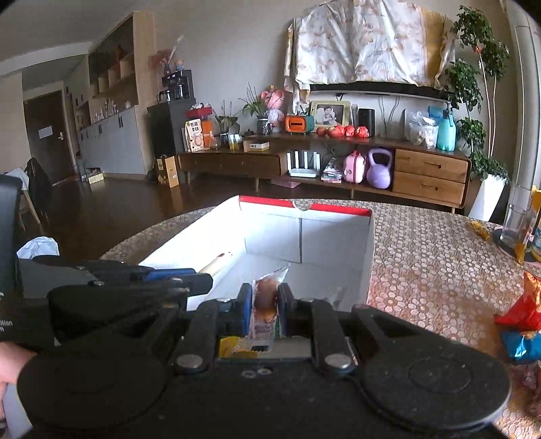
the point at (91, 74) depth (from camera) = 2.79 metres
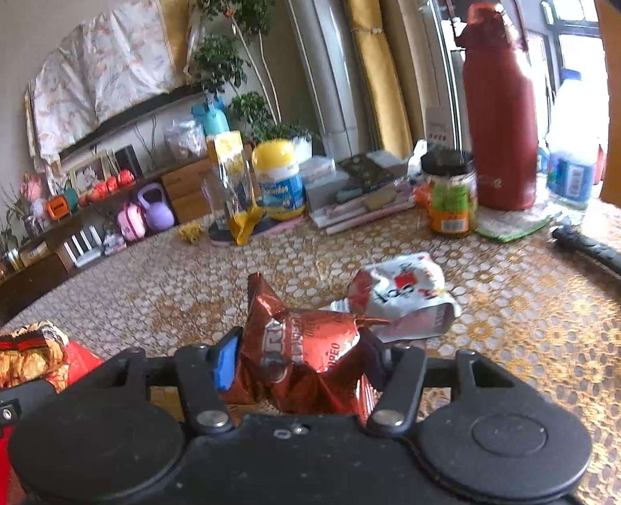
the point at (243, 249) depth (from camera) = 0.39 metres
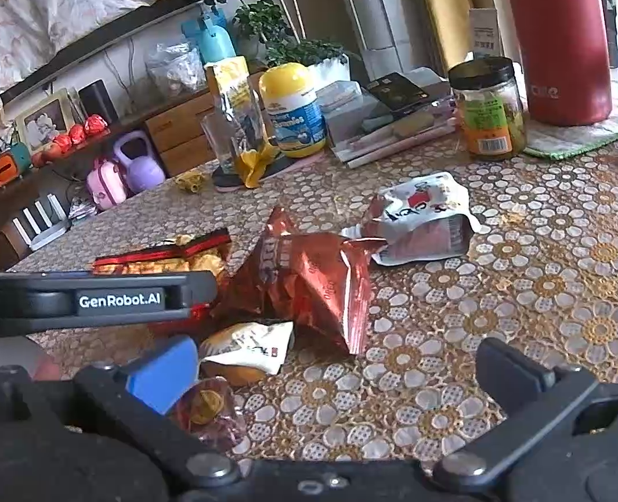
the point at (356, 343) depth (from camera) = 0.24 metres
